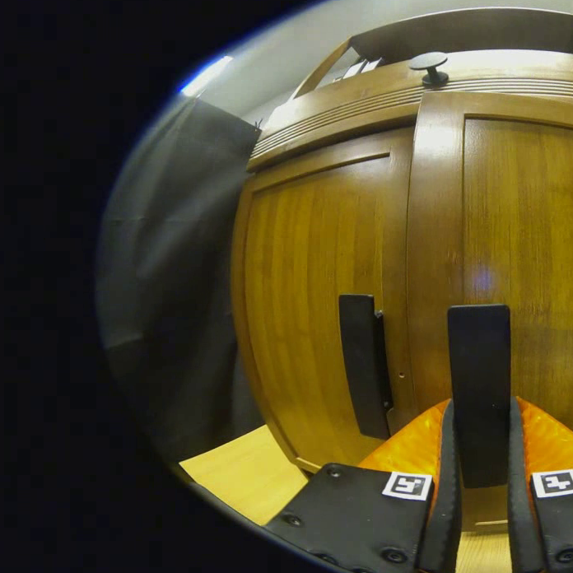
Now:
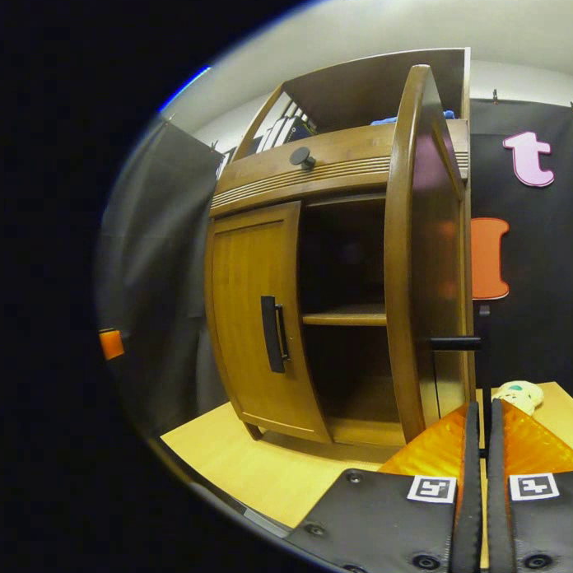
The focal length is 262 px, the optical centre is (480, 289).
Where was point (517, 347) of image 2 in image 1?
out of view
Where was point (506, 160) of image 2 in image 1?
out of view
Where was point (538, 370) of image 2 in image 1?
out of view
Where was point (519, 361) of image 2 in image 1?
out of view
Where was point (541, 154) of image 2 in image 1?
out of view
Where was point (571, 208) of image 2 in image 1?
out of view
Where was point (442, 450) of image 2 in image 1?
on the gripper
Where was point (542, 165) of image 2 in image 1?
out of view
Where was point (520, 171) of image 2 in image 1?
out of view
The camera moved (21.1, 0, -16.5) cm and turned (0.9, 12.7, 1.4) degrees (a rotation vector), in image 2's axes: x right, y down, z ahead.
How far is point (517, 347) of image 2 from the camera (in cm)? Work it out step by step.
In image 1: out of view, so can't triangulate
Estimated depth ≈ 100.5 cm
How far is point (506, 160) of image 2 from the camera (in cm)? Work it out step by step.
In image 1: out of view, so can't triangulate
Estimated depth ≈ 95.1 cm
